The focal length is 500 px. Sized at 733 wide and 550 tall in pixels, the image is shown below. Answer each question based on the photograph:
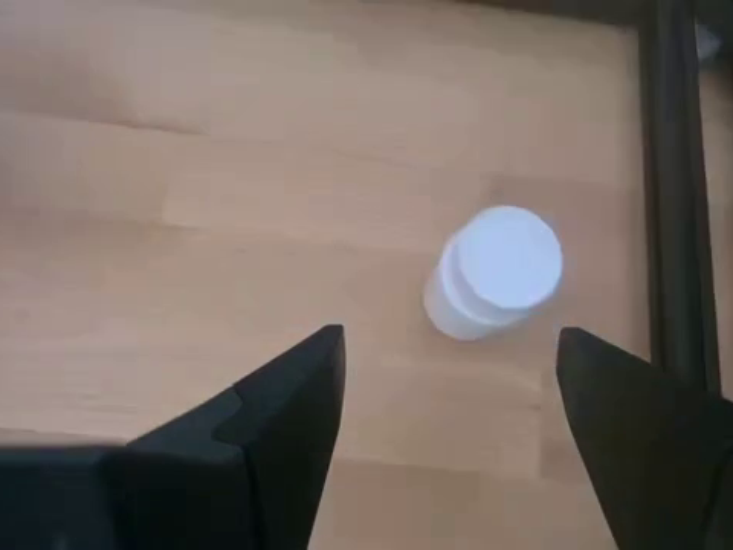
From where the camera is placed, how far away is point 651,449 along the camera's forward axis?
0.07m

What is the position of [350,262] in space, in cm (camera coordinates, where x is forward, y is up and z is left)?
(23.4, 0.6, 0.7)

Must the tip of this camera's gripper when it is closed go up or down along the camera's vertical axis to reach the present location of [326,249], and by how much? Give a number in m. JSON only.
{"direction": "up", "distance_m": 0.031}

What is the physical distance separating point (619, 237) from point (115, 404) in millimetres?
246

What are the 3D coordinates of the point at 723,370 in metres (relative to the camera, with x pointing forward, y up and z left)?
(0.205, -0.043, -0.160)

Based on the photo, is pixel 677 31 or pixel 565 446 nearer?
pixel 565 446

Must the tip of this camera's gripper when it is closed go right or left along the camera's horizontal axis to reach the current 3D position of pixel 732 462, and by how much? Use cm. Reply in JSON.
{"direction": "right", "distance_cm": 2.3}

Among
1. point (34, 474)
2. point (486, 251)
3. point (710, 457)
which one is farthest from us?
point (486, 251)

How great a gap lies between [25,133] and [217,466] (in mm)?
275

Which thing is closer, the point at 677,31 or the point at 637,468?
the point at 637,468

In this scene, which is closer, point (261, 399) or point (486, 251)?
point (261, 399)

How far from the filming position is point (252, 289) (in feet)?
0.76

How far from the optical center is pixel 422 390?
0.22m

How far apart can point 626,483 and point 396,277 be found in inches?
6.38

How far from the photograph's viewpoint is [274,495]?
0.217 feet

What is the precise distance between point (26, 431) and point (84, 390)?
28 millimetres

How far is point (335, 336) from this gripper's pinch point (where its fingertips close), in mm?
28

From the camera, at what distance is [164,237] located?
0.24 m

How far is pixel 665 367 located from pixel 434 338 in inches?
4.05

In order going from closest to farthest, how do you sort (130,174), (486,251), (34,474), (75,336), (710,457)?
(34,474)
(710,457)
(486,251)
(75,336)
(130,174)

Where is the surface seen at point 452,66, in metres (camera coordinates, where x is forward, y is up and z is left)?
(0.262, 0.113, -0.047)

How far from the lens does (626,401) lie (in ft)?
0.24

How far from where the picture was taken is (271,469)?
6.4 cm

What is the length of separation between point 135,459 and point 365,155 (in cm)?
22.4

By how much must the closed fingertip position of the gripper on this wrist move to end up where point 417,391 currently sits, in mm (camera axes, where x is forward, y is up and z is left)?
(109, -33, -4)

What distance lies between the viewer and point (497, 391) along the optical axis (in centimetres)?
21.5

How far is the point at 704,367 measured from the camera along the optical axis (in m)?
0.20
